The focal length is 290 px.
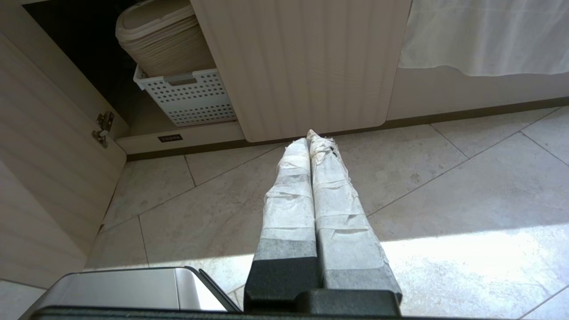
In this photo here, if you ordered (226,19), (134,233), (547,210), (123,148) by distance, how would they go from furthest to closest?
(123,148)
(134,233)
(547,210)
(226,19)

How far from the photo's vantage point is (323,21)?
1.866 feet

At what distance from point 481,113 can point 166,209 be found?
982 millimetres

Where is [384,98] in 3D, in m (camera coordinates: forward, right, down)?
(0.747, 0.260, -0.165)

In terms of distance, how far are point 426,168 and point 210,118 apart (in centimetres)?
65.3

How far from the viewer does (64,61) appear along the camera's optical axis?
71.3cm

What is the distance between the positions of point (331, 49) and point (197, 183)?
548mm

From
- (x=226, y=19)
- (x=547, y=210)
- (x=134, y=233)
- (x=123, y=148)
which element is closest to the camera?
(x=226, y=19)

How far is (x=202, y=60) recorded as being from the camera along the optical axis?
75.7 cm

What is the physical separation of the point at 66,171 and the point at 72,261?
0.22 m

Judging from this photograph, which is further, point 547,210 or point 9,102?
point 547,210

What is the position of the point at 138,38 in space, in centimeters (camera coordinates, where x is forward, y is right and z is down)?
(66.6, -34.8, -29.0)

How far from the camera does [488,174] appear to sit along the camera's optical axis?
747 millimetres

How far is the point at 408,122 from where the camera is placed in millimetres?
859

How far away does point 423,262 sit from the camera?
0.65m

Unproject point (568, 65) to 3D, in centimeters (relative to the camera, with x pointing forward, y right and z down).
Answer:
(66.7, 67.2, -22.9)

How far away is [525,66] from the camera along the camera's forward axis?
0.67 m

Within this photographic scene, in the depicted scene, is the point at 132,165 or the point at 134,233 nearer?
the point at 134,233

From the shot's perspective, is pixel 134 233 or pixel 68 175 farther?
pixel 134 233

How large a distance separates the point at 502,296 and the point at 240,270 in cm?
58.1

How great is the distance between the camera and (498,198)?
0.71 meters

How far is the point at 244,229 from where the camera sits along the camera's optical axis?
0.77 meters

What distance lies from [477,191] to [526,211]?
0.11 meters
